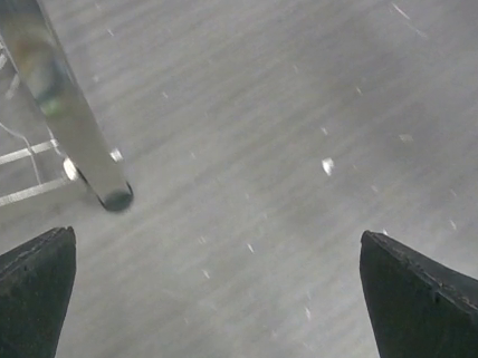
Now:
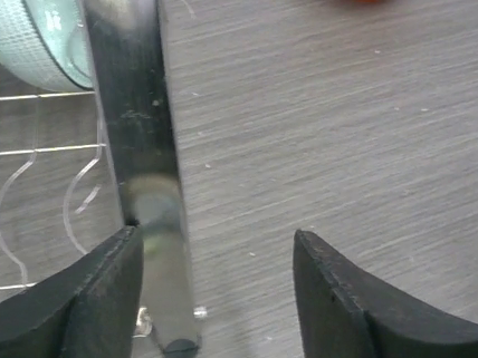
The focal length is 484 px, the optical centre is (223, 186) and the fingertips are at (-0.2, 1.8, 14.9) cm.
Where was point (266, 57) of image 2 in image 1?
out of view
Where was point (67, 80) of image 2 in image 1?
out of view
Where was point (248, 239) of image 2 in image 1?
[158, 83]
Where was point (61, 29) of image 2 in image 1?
out of view
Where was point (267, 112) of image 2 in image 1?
out of view
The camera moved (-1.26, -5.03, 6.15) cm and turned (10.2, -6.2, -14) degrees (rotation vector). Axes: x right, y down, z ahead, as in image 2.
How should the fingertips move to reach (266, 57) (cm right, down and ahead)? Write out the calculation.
In image 1: out of view, so can't triangulate
Depth by eye: about 38.4 cm
Right of the camera = (x - centre x) * depth / focal length = (266 - 223) * 38.4 / 484 = 3.4 cm
Down from the camera = (y - centre y) * depth / focal length = (57 - 186) * 38.4 / 484 = -10.2 cm
From the fingertips = (right, down, depth) - fingertips = (3.4, -10.2, 38.4) - (-0.2, 1.8, 14.9) = (3.6, -12.0, 23.5) cm
Between the fingers? no
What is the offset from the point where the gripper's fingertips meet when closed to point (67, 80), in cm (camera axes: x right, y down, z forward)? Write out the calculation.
In image 1: out of view, so can't triangulate
Depth by eye: about 28.7 cm
Right of the camera = (x - centre x) * depth / focal length = (67 - 223) * 28.7 / 484 = -9.3 cm
Down from the camera = (y - centre y) * depth / focal length = (80 - 186) * 28.7 / 484 = -6.3 cm
From the fingertips = (right, down, depth) - fingertips = (-9.3, -6.3, 28.7) - (-0.2, 1.8, 14.9) = (-9.1, -8.1, 13.8) cm
Between the fingers? no
